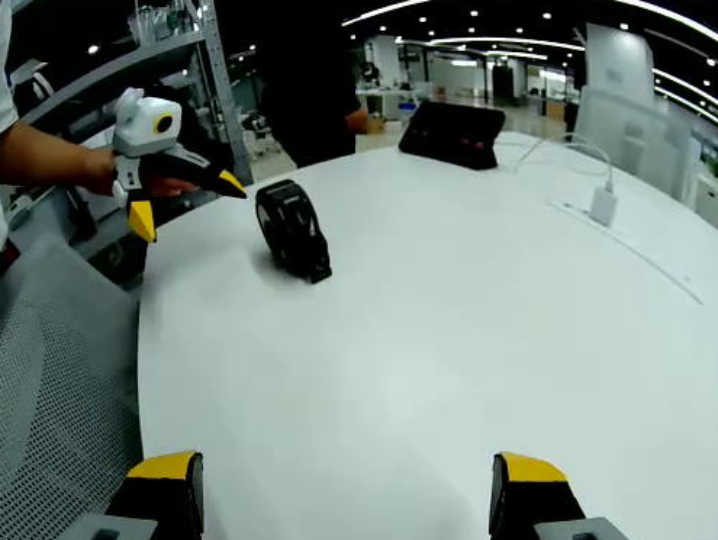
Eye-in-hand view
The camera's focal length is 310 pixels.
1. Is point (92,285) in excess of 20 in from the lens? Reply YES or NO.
NO
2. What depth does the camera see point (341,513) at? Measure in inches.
Roughly 4.9 in
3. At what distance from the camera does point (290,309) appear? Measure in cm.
Roughly 27.5 cm
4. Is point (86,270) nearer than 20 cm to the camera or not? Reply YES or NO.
NO
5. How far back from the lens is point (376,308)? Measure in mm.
Roughly 263 mm
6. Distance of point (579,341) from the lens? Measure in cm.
Roughly 19.5 cm
